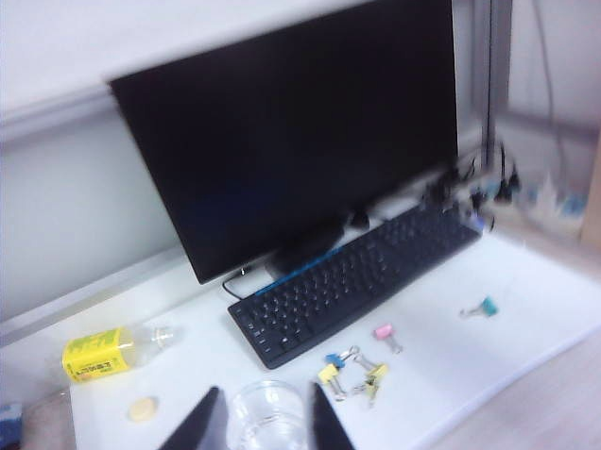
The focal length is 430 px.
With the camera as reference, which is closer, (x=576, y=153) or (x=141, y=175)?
(x=141, y=175)

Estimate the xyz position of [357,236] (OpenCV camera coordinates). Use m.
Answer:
(0.111, 0.022, 0.824)

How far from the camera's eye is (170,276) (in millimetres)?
753

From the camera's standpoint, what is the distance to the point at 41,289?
673 millimetres

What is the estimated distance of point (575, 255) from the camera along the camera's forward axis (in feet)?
2.48

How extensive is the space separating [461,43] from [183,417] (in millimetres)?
863

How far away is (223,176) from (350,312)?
277 mm

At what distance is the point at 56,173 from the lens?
2.029 ft

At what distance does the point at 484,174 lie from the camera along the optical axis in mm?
945

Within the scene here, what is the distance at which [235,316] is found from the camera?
0.67 metres

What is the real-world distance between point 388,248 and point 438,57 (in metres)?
0.33

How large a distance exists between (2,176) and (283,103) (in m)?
0.40

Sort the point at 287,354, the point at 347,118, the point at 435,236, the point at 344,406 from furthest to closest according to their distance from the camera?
the point at 435,236 > the point at 347,118 > the point at 287,354 > the point at 344,406

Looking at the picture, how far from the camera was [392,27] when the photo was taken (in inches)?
25.48

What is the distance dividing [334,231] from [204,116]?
0.34 metres

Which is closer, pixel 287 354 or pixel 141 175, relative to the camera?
pixel 287 354

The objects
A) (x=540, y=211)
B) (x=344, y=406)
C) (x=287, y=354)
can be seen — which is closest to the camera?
(x=344, y=406)

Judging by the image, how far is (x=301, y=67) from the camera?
60.9 cm

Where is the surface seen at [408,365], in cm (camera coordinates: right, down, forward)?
(14.5, 18.9, 57.3)

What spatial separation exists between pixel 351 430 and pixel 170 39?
577 millimetres

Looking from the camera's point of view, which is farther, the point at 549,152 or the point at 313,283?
the point at 549,152

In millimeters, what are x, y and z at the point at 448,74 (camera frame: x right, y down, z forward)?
(254, -259, 734)

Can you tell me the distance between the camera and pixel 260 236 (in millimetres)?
699
